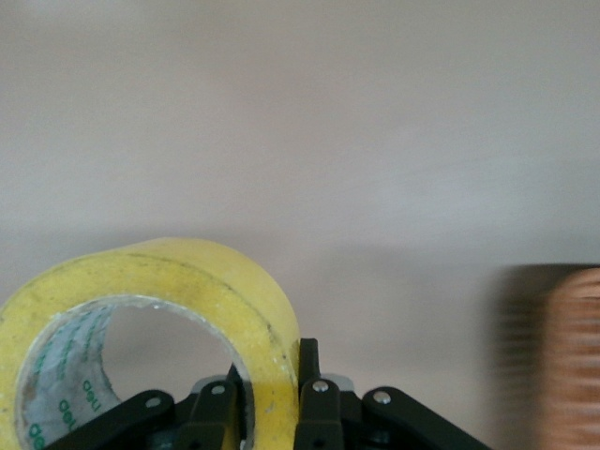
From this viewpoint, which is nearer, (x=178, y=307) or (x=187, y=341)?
(x=178, y=307)

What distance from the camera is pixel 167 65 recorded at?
1.106 feet

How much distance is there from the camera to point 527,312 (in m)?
0.338

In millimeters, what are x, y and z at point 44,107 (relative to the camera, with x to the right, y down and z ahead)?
(-243, -112, 338)

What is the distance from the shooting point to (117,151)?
0.339 meters

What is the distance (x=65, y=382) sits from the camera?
138 mm

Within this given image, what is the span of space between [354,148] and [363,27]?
114 millimetres

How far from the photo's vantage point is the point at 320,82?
13.29 inches

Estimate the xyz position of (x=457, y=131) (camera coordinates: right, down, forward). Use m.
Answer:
(0.146, -0.089, 0.339)

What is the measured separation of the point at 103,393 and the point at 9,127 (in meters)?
0.306

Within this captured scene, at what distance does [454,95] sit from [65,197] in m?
0.379

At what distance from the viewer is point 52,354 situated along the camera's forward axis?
0.415 feet

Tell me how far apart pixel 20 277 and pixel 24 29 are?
0.765 ft

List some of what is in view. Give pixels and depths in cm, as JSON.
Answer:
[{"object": "tape", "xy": [178, 281], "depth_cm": 10.9}, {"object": "basket", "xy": [563, 355], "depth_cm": 28.4}]

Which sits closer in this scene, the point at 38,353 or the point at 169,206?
the point at 38,353

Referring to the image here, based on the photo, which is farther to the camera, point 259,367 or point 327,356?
point 327,356

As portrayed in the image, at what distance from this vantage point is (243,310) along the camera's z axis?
112 mm

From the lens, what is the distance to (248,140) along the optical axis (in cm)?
33.8
